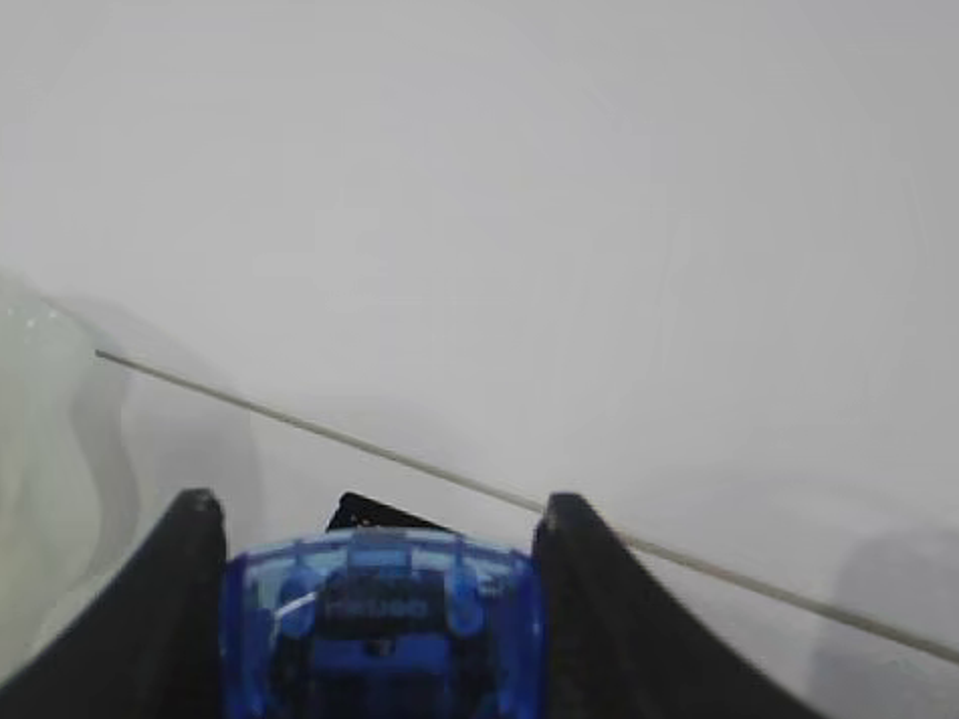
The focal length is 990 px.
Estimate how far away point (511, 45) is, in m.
0.527
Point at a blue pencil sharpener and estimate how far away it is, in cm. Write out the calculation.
Pixel: (386, 647)
Edge pixels: (225, 681), (542, 681)
Apparent span = 542 - 225 = 317 px
Actual span: about 3.2 cm
Depth = focal length * actual span / apparent span = 990 * 3.2 / 317 = 10.0 cm
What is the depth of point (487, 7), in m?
0.551
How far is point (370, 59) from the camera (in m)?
0.522
